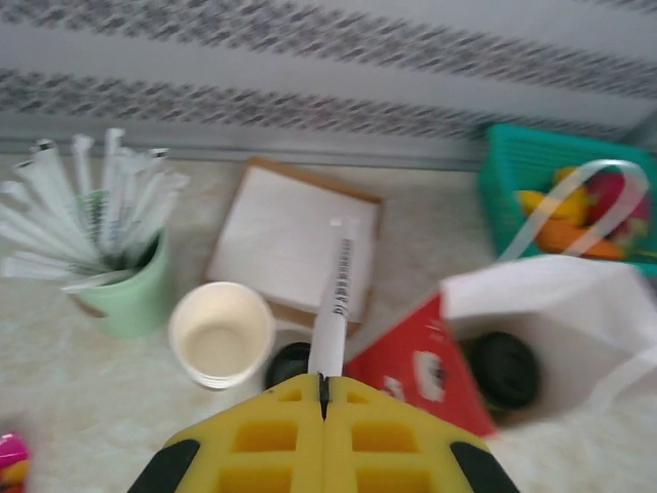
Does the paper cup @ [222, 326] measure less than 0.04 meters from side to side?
no
